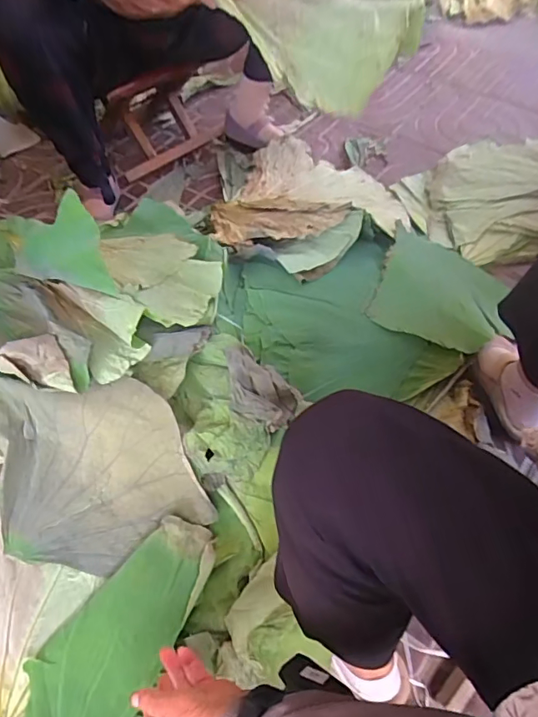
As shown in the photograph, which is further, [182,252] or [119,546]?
[182,252]

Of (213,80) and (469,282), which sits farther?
(213,80)

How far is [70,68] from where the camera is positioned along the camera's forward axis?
918 millimetres

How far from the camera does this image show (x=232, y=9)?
745mm

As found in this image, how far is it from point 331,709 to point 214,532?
0.343 m

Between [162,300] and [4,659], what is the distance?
485mm

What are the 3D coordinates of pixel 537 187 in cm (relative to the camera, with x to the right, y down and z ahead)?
(55.6, -34.6, 108.2)

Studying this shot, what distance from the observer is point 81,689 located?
494mm

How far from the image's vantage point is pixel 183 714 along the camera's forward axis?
38.5 cm

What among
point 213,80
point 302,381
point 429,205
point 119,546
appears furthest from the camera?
point 213,80

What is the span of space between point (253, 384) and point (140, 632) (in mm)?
323

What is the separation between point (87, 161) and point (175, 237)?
1.258 ft

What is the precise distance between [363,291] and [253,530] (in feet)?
1.365

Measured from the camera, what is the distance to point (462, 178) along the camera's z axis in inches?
44.66

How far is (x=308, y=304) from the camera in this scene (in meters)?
0.761

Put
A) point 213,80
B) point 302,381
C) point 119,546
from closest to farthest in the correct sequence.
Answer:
1. point 119,546
2. point 302,381
3. point 213,80

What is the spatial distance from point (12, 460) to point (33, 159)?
0.918 metres

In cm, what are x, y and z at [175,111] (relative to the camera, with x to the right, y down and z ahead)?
(-24.2, -61.8, 132.1)

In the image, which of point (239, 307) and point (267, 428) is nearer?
point (267, 428)

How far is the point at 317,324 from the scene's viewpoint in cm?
74.4

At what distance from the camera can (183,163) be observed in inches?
48.31

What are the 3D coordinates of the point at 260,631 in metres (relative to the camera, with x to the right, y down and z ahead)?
(-0.011, 0.330, 0.546)

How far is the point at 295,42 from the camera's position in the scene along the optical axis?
775 mm
